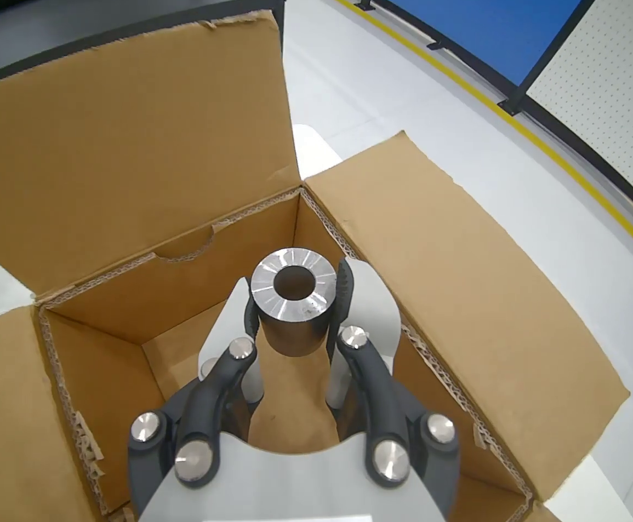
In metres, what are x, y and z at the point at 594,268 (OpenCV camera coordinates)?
(1.416, 0.041, 1.302)

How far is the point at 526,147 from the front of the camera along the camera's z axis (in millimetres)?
1652

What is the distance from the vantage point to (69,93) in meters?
0.127

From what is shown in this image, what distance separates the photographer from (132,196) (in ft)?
0.571

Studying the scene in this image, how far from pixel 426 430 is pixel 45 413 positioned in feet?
0.698

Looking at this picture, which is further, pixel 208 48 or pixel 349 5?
pixel 349 5

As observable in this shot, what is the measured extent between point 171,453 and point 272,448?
0.264 metres

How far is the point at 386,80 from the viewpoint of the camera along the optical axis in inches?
68.74

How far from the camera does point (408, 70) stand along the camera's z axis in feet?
6.052

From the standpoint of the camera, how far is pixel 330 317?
0.365 ft

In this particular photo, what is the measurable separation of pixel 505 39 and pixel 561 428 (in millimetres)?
2301

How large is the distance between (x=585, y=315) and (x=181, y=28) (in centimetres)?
171.5

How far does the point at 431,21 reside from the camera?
184.5 centimetres

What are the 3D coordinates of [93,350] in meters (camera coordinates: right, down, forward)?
(-0.191, 0.078, 0.212)

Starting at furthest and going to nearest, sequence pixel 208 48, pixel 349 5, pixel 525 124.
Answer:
pixel 349 5, pixel 525 124, pixel 208 48

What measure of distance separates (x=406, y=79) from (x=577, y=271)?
5.072 feet

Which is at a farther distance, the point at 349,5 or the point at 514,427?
the point at 349,5

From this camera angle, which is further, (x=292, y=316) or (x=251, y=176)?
(x=251, y=176)

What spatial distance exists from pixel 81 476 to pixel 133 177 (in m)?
0.183

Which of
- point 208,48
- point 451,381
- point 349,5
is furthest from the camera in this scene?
point 349,5

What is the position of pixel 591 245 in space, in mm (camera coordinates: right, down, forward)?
(1473, -83, 1370)

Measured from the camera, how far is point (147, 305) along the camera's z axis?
0.829 feet

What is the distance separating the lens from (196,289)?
286mm
